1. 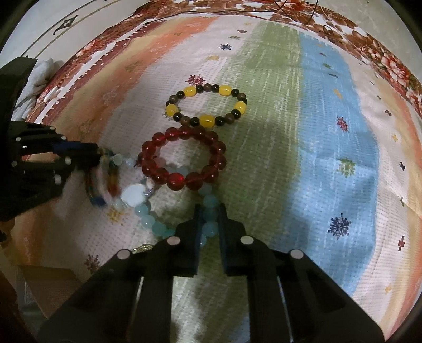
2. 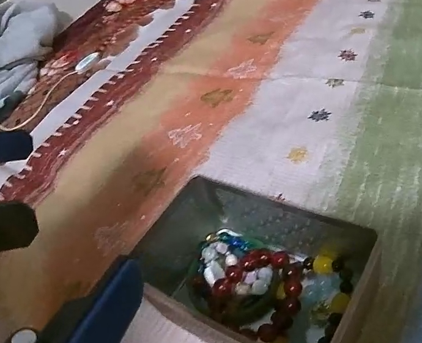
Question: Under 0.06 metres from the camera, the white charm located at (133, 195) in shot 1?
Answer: Nope.

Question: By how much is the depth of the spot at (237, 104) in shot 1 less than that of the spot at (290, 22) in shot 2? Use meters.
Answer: 0.373 metres.

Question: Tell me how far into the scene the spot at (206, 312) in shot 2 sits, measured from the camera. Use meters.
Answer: Around 0.267 metres.

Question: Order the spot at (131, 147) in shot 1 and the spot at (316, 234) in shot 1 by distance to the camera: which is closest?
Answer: The spot at (316, 234) in shot 1.

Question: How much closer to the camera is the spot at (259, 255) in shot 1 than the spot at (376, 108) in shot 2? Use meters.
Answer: 0.290 metres.

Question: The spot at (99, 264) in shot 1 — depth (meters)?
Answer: Around 0.103 metres.

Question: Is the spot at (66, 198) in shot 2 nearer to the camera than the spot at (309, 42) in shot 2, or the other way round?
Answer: The spot at (66, 198) in shot 2.

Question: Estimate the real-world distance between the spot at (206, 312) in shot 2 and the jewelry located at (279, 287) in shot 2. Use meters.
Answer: Around 0.058 metres.

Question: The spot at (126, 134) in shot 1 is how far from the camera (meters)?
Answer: Around 0.157 metres.

